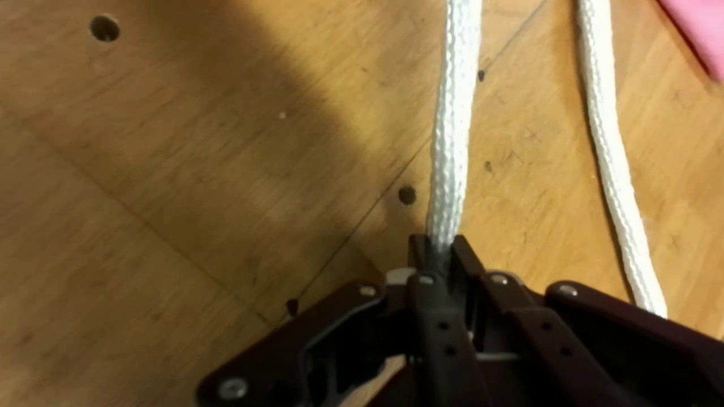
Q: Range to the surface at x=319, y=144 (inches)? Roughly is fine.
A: 7
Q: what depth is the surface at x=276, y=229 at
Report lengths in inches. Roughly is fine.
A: 6
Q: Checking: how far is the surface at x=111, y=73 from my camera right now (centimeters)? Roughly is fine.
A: 15
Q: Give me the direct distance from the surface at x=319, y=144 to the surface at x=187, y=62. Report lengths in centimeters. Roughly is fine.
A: 6
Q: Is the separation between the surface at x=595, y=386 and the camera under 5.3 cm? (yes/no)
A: no
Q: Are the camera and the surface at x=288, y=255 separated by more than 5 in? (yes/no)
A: yes
